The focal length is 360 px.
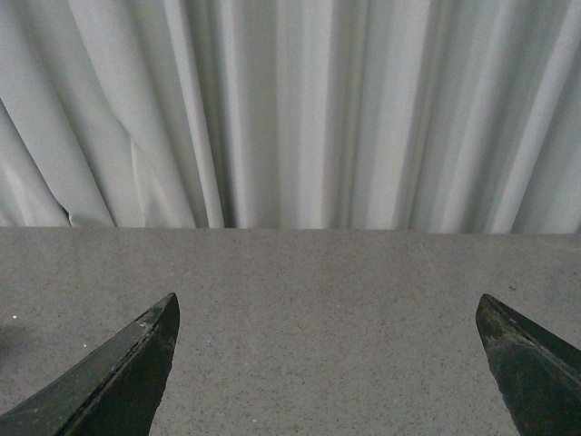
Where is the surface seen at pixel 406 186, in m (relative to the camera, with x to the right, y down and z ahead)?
(0.205, -0.064, 0.644)

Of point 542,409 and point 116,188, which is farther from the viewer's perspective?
point 116,188

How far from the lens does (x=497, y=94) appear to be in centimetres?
54.3

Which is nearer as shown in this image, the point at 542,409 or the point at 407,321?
the point at 542,409

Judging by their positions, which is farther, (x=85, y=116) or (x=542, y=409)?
(x=85, y=116)

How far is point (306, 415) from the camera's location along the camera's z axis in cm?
35.7

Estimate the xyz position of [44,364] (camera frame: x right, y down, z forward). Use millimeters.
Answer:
(-283, 164, 411)

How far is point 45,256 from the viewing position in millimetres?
595

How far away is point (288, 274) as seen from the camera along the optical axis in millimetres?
548

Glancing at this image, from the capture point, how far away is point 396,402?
36.7 cm

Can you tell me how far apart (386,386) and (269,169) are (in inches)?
15.84

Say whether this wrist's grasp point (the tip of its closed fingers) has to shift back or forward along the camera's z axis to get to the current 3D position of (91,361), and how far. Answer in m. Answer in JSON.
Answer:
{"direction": "back", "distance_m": 0.029}

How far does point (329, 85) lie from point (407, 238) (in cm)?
29.1

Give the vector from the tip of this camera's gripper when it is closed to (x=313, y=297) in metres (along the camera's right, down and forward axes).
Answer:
(0.024, 0.082, 0.403)

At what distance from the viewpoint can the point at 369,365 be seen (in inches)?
15.97

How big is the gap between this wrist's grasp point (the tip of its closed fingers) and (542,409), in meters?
0.054

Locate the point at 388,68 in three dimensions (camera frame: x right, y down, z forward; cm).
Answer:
(15.0, -23.5, 54.9)

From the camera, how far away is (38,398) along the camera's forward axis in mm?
63

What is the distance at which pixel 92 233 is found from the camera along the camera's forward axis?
0.650 meters

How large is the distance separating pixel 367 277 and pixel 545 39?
0.429 metres

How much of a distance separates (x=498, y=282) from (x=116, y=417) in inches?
22.52

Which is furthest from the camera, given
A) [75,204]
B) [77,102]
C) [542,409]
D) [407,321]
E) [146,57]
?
[75,204]

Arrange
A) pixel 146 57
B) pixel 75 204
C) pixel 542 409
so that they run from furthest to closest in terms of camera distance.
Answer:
1. pixel 75 204
2. pixel 146 57
3. pixel 542 409

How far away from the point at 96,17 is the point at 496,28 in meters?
0.534

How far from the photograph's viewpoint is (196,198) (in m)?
0.662

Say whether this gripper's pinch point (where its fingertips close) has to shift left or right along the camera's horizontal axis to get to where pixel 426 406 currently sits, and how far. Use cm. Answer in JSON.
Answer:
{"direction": "right", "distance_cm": 12.9}

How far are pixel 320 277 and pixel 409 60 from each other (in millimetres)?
341
